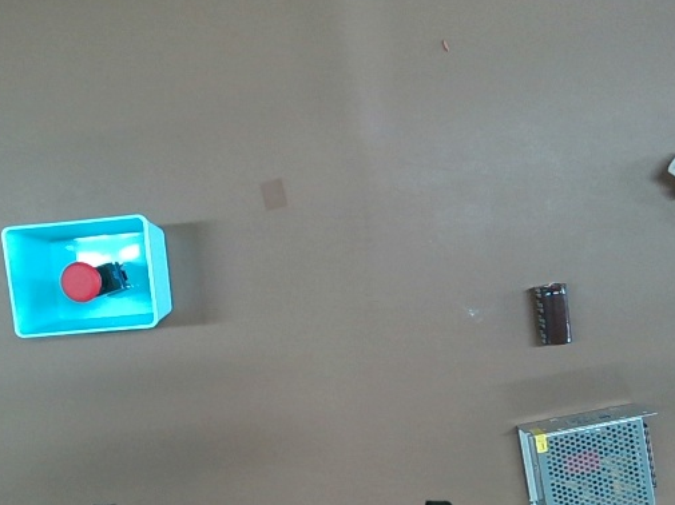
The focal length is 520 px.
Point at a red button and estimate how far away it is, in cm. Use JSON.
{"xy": [82, 279], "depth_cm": 49.2}
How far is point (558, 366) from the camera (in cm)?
55.2
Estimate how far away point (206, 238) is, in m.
0.56
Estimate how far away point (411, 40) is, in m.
0.52
